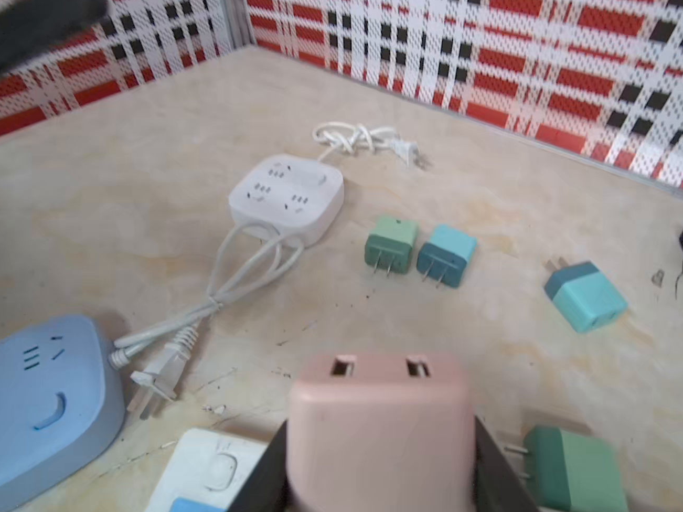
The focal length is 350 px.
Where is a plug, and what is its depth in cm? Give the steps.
Location: (583, 294)
Edge pixels: (558, 309), (602, 274)
Size in the image = √((602 - 558)² + (309 - 274)²) = 56 px
Actual size ≈ 4.5 cm
Depth = focal length × actual size / size in the image = 350 × 4.5 / 56 = 28.1 cm
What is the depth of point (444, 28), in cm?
53.0
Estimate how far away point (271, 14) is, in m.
0.689
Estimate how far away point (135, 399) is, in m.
0.227
